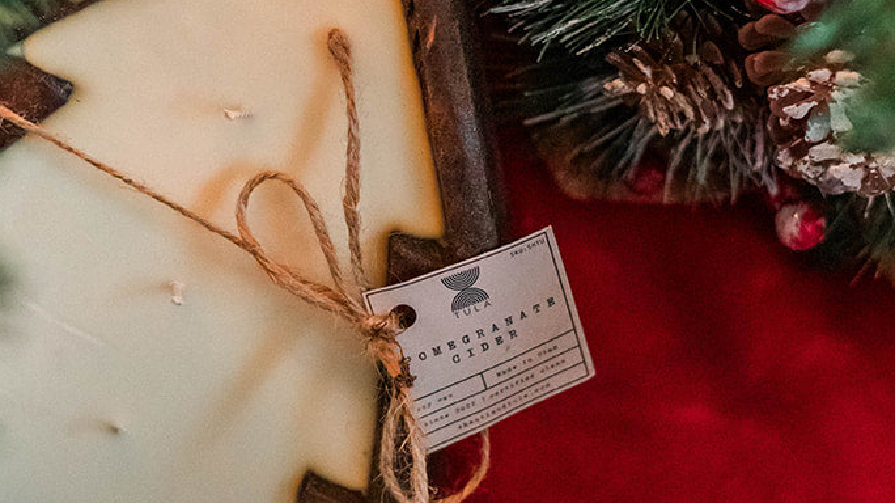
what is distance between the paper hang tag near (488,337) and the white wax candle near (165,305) That's roughly 86 millimeters.
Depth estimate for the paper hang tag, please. 458 millimeters, roughly.
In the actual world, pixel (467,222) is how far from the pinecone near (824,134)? Roughly 94 millimeters.
